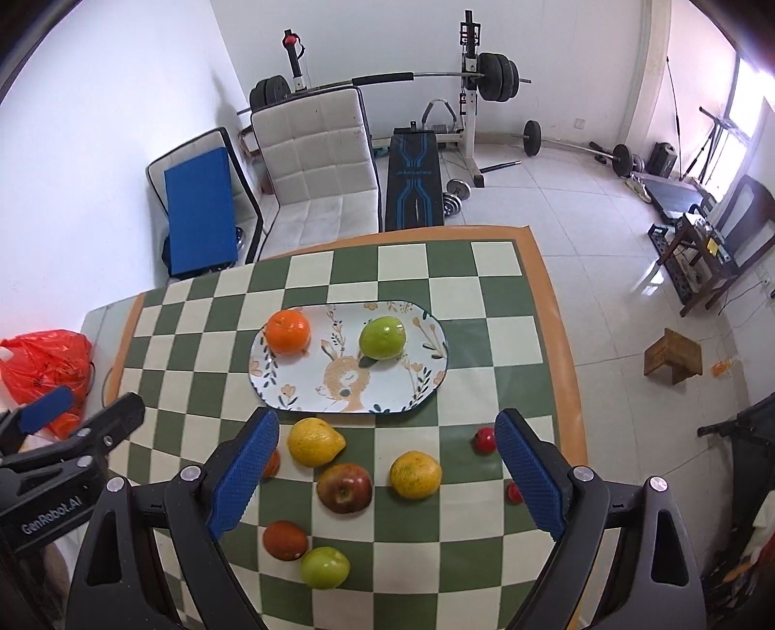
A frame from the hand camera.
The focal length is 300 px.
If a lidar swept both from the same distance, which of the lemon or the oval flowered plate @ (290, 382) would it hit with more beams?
The oval flowered plate.
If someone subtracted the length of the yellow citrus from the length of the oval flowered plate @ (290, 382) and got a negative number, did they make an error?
Yes.
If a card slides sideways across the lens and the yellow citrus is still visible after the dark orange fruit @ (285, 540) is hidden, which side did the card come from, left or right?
Left.
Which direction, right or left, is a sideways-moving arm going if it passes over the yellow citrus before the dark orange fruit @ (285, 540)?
Left.
